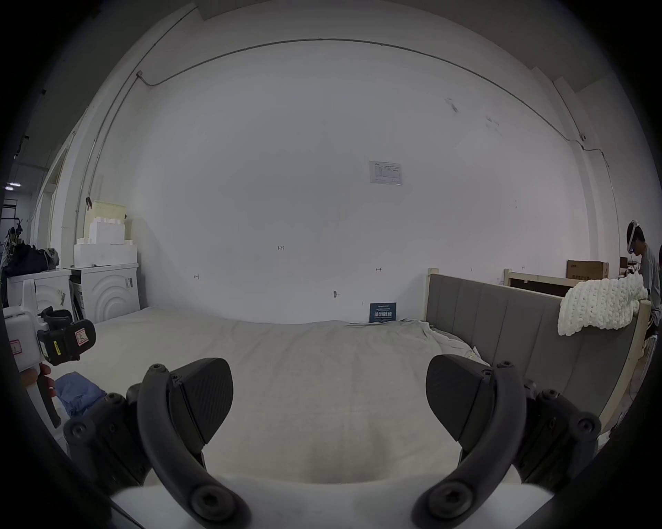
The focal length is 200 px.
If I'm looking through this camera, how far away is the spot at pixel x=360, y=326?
109.9 cm
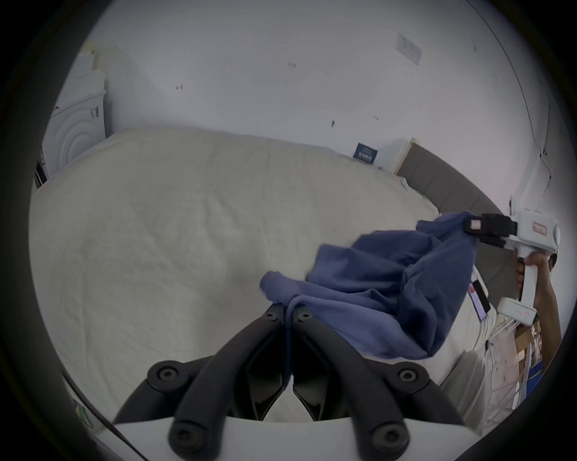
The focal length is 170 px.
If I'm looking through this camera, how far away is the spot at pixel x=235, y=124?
86.9 cm
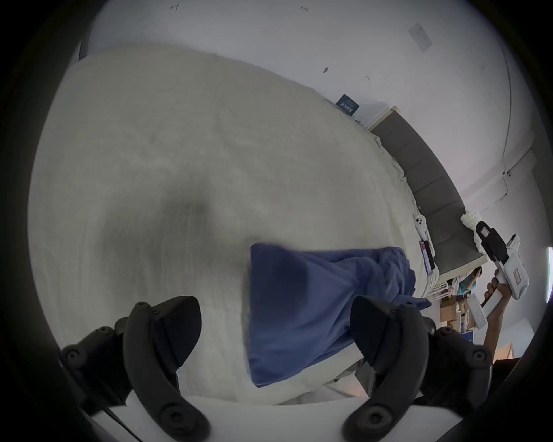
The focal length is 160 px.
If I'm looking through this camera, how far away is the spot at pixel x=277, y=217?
21.4 cm
